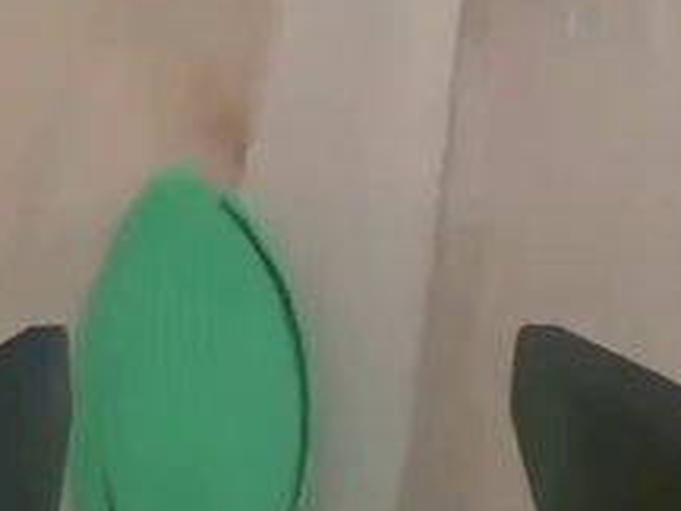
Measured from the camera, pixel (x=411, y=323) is 229 mm away.
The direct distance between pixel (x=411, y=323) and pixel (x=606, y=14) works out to 94 mm.
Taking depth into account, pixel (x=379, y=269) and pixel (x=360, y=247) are 7 mm apart.
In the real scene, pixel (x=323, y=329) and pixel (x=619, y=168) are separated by 77 mm, point to point.
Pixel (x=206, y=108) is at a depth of 252 mm.
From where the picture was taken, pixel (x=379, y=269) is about 234 mm away.
